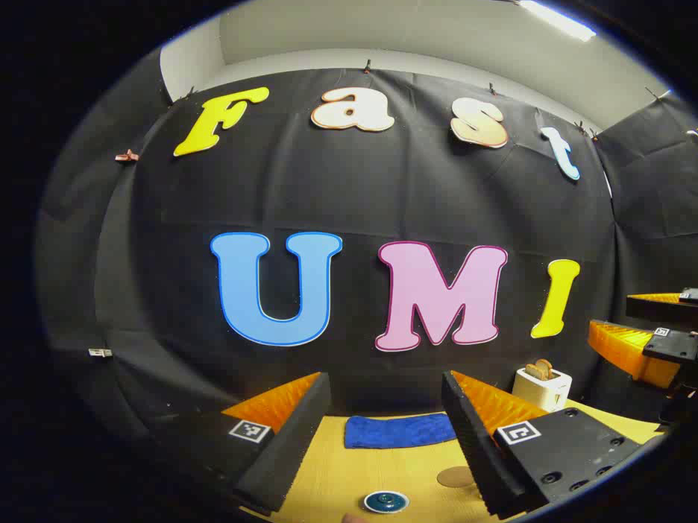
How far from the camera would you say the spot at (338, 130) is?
approximately 22.8in
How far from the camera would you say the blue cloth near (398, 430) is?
approximately 21.6in
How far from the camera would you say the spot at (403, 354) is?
approximately 22.5in
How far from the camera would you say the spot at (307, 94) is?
approximately 22.9in
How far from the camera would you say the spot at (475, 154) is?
approximately 22.3in
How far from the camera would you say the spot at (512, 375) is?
approximately 22.7in
